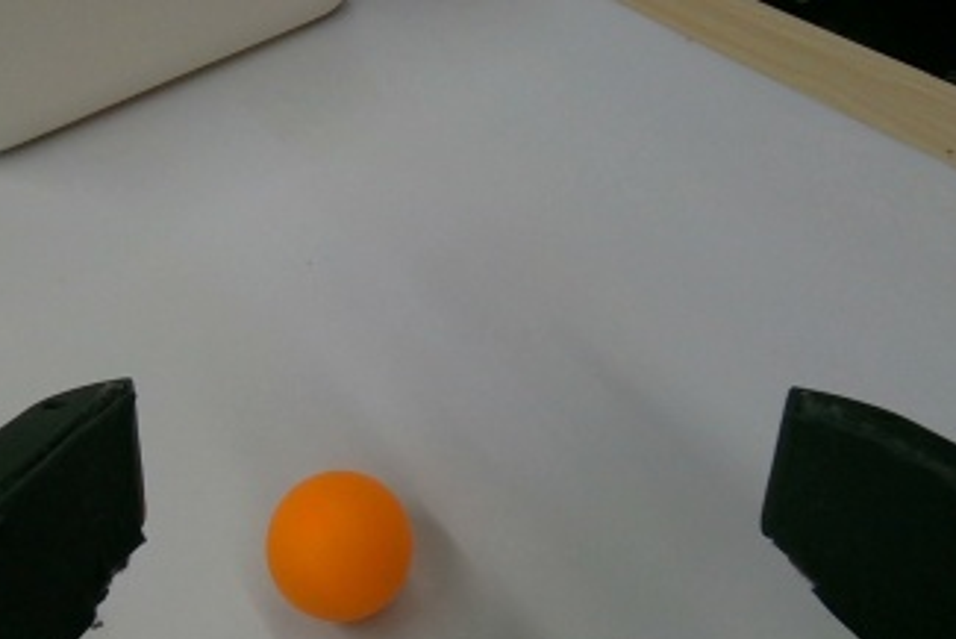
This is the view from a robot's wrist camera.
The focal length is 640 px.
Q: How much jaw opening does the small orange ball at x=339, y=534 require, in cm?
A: 3.8
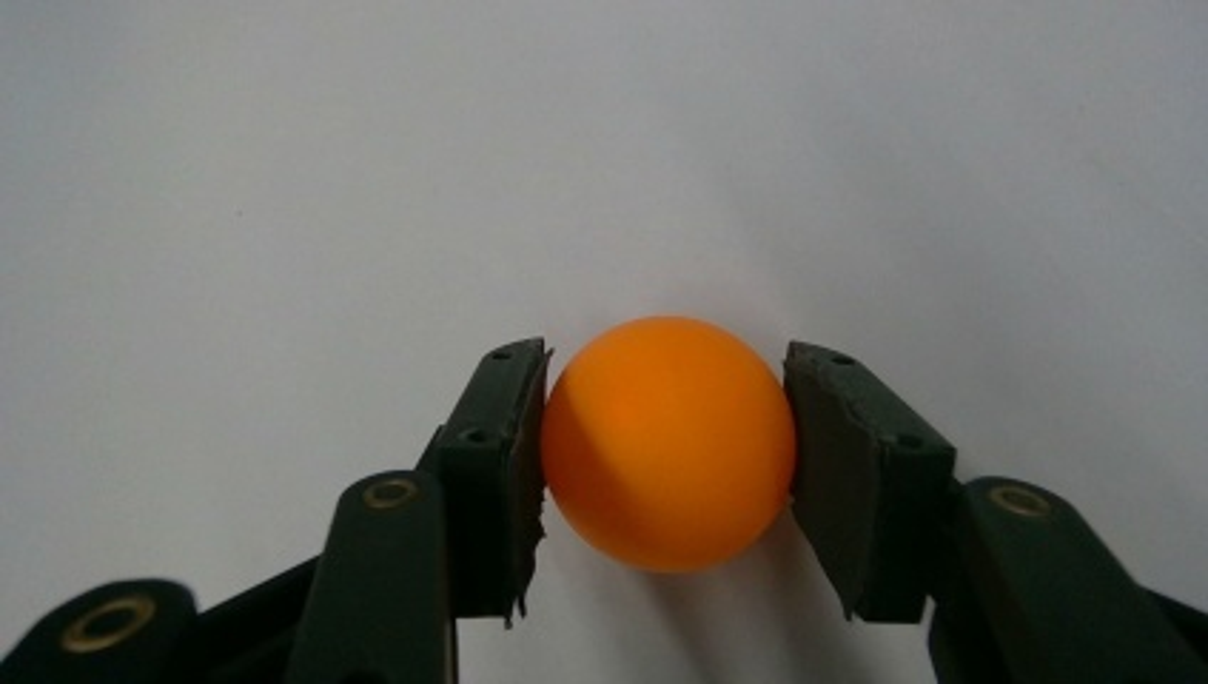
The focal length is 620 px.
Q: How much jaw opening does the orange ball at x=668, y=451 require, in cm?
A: 3.4
